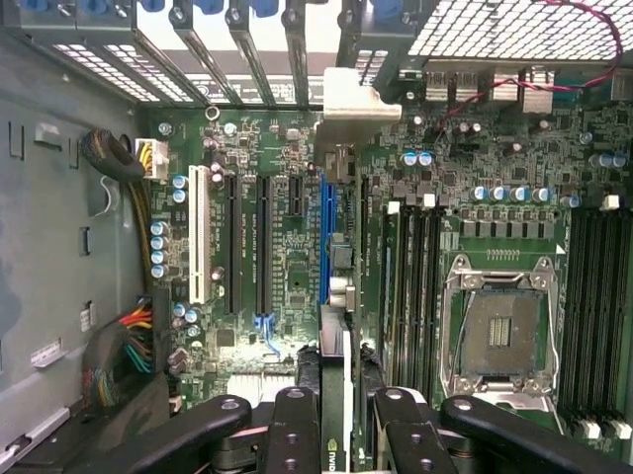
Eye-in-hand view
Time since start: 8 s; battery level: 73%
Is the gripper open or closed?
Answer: The gripper is closed around a card.
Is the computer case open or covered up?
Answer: The case is open, with its insides showing.
Who's closer to the camera, the spot at (521, 447) or the green board seen at (287, 256)?
Answer: the spot at (521, 447)
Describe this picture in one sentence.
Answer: A robot gripper reaches into an open computer case, holding a card over a green motherboard with slots, cables and a processor socket.
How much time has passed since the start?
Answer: 8 s
